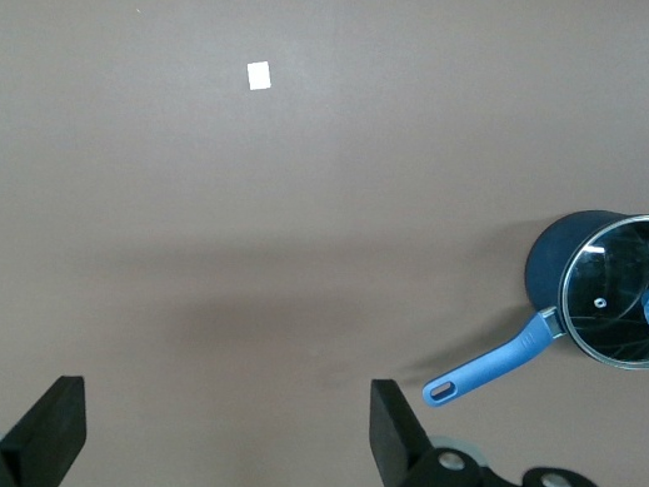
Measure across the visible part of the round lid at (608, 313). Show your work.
Actual span ≈ 14.9 cm
Endpoints: (608, 225), (608, 362)
Apparent span = 362 - 225 = 137 px
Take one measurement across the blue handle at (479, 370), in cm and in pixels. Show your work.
Actual span ≈ 16.9 cm
Endpoints: (428, 403), (555, 322)
Apparent span = √((555 - 428)² + (403 - 322)²) = 151 px
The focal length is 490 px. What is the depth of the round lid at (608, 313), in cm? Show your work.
Depth = focal length × actual span / apparent span = 490 × 14.9 / 137 = 53.3 cm
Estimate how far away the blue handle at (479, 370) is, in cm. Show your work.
Depth = focal length × actual span / apparent span = 490 × 16.9 / 151 = 54.8 cm
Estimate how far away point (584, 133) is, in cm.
57.6
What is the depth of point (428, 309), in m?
0.605
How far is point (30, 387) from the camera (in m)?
0.625
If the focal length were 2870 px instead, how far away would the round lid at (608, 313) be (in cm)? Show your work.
Depth = focal length × actual span / apparent span = 2870 × 14.9 / 137 = 312.1 cm
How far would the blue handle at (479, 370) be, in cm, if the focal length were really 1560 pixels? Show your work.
Depth = focal length × actual span / apparent span = 1560 × 16.9 / 151 = 174.6 cm
